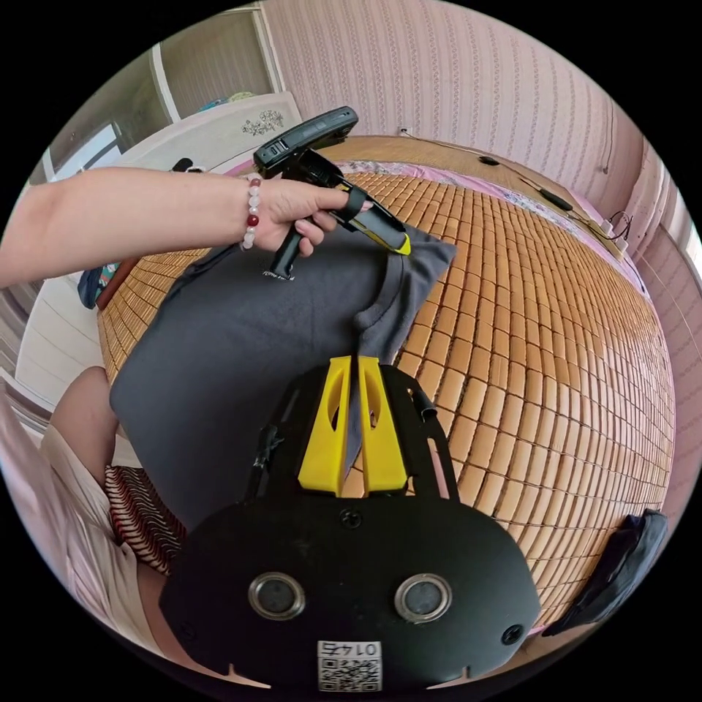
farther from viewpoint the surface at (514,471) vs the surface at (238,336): The surface at (238,336)
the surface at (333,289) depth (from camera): 26.5 cm
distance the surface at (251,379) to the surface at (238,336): 7.3 cm
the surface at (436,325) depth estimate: 22.6 cm
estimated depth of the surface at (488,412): 17.7 cm
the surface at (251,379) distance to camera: 21.7 cm
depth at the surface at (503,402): 17.8 cm
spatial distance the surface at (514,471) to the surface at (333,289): 30.1 cm
